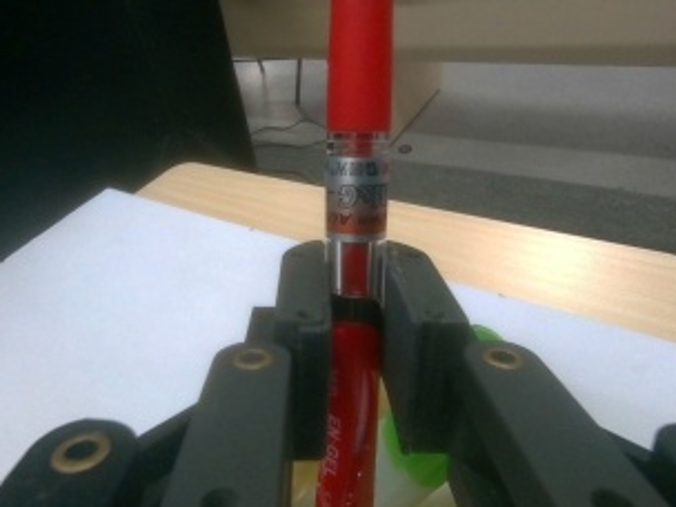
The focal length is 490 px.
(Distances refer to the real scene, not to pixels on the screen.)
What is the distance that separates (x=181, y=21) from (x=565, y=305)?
1029 mm

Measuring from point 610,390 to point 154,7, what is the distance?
1055 millimetres

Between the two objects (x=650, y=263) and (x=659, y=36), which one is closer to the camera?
(x=650, y=263)

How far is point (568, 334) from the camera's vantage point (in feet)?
0.904

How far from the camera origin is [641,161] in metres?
1.606

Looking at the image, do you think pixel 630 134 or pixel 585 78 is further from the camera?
pixel 585 78

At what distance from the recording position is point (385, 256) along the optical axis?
96 millimetres

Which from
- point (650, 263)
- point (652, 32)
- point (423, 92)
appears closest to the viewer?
point (650, 263)

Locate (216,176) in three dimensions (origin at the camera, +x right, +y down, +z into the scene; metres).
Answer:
(-0.130, -0.082, 0.508)

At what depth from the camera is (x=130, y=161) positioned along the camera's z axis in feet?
3.216

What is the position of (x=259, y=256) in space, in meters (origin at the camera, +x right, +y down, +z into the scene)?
(-0.060, 0.003, 0.364)

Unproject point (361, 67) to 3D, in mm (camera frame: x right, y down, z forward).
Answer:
(4, -33, 86)

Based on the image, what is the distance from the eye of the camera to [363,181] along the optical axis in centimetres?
9.0

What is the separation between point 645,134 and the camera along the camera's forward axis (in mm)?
1721

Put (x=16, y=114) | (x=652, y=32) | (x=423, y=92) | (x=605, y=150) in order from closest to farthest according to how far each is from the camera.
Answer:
(x=16, y=114)
(x=652, y=32)
(x=605, y=150)
(x=423, y=92)

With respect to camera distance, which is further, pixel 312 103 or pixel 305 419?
pixel 312 103

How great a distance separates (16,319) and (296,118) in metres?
1.823

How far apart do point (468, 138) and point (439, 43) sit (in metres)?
0.481

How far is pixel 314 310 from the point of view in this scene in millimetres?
77

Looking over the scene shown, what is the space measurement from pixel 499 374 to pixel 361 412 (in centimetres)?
3.4

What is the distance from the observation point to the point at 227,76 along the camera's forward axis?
120.8cm

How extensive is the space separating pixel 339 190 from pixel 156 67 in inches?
41.86

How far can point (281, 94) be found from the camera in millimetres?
2291
